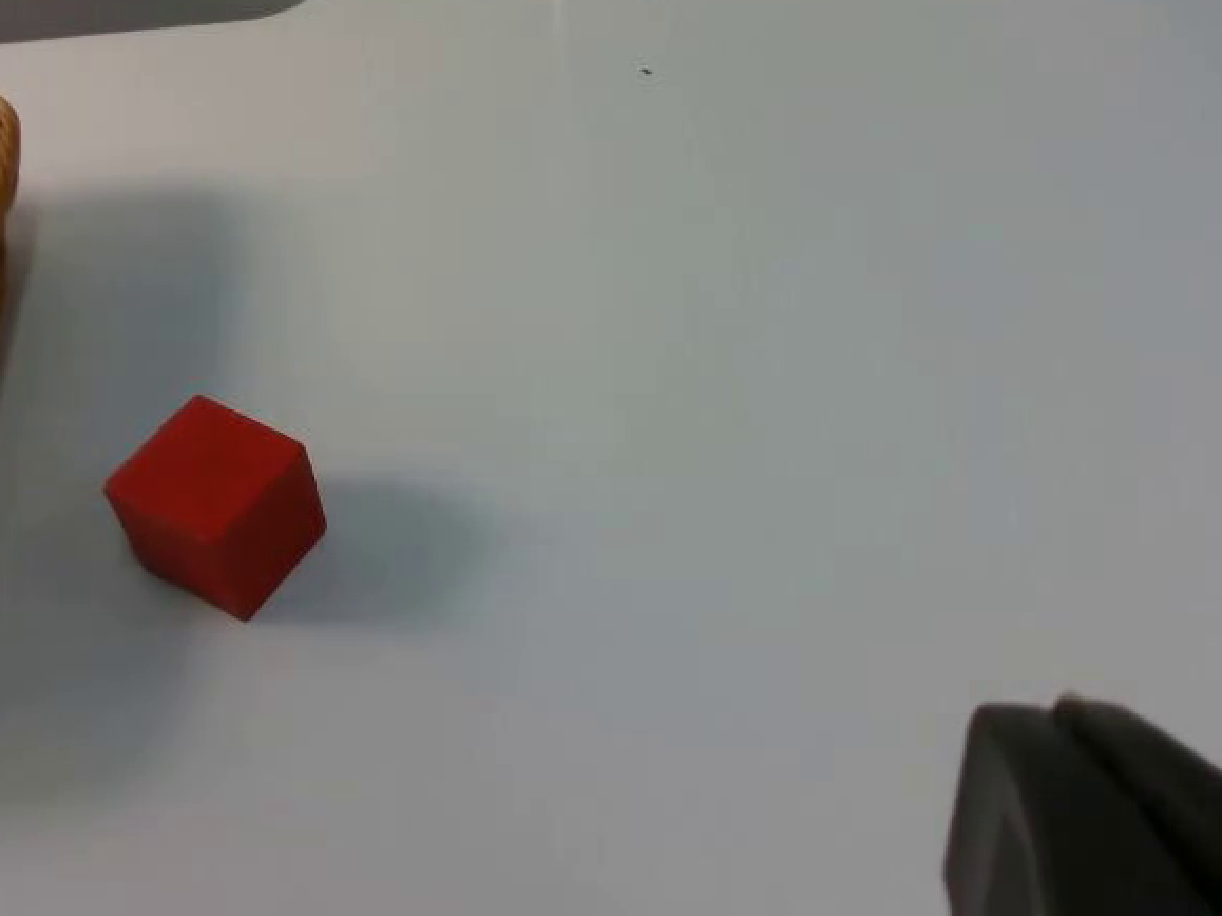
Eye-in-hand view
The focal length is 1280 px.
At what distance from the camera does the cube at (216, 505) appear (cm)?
43.2 cm.
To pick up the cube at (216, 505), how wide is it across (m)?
0.069 m.
